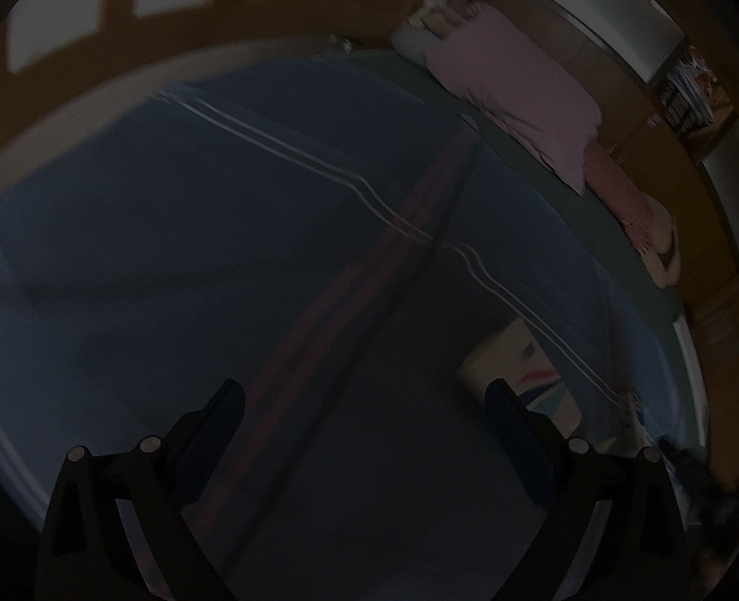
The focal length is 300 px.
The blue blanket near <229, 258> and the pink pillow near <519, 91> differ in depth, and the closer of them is the blue blanket.
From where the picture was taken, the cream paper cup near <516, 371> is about 154 millimeters away.
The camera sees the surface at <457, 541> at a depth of 133 millimeters.
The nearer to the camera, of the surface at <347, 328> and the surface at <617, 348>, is the surface at <347, 328>.
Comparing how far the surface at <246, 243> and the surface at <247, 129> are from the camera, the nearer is the surface at <246, 243>.
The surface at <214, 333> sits 140 millimeters from the camera.
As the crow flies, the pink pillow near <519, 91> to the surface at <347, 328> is 691 millimeters.
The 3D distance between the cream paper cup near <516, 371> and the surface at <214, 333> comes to 166 millimeters.
